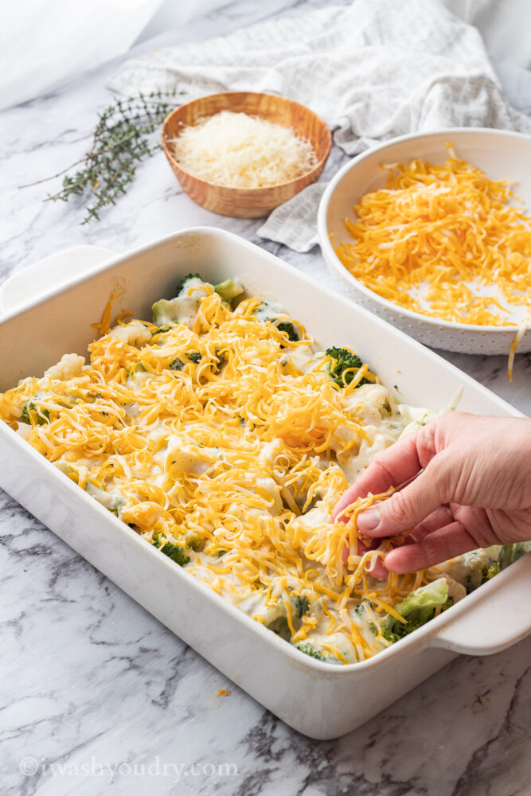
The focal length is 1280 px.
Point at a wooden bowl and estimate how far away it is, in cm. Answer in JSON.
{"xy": [251, 107], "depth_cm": 110.3}
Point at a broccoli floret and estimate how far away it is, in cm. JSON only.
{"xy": [416, 609], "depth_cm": 68.3}
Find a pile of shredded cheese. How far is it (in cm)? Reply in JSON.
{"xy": [242, 152], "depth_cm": 101.4}
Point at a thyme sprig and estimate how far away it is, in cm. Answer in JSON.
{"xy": [115, 150], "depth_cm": 108.0}
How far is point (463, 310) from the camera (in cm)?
90.5
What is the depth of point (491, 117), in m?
1.133
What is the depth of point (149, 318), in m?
0.876
